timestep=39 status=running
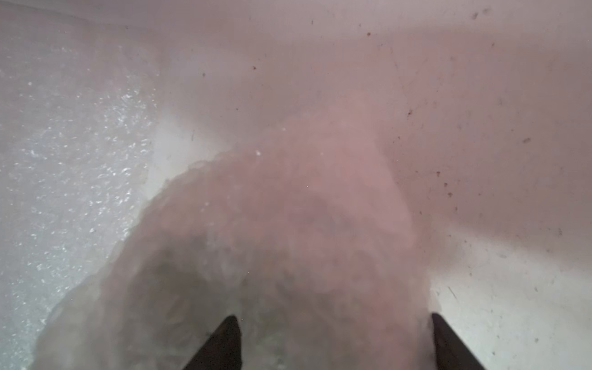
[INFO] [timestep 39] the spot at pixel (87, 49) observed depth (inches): 9.2
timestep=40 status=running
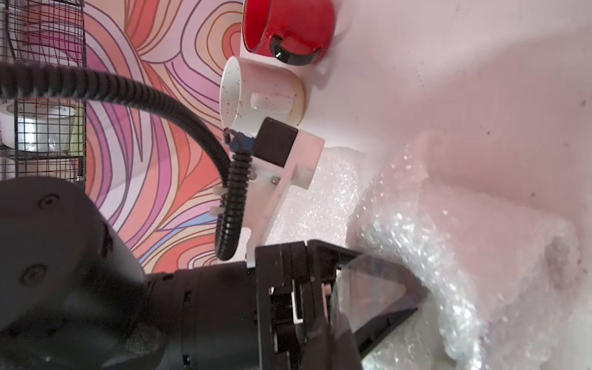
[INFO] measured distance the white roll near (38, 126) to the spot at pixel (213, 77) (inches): 12.4
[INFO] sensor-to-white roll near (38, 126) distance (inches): 19.8
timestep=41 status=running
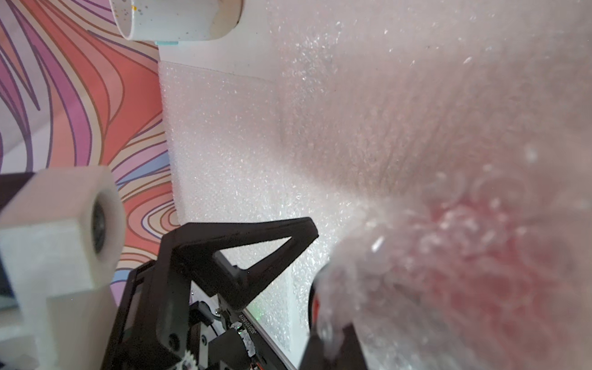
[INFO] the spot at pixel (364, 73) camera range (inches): 7.4
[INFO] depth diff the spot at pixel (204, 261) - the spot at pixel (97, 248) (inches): 3.5
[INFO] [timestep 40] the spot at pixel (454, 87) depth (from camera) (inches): 8.5
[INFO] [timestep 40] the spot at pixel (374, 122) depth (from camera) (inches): 11.7
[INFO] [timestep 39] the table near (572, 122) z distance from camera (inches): 5.0
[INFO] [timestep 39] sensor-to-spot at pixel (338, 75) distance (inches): 6.6
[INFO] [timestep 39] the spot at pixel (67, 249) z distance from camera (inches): 9.9
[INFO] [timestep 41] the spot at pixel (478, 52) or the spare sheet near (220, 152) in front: spot at pixel (478, 52)
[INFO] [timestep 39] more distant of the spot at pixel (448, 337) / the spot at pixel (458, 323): spot at pixel (458, 323)
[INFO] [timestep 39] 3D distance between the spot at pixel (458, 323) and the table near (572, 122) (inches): 4.3
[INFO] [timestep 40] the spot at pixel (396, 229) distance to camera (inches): 5.6
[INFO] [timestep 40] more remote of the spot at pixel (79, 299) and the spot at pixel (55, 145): spot at pixel (55, 145)
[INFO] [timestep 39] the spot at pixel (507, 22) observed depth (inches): 5.2
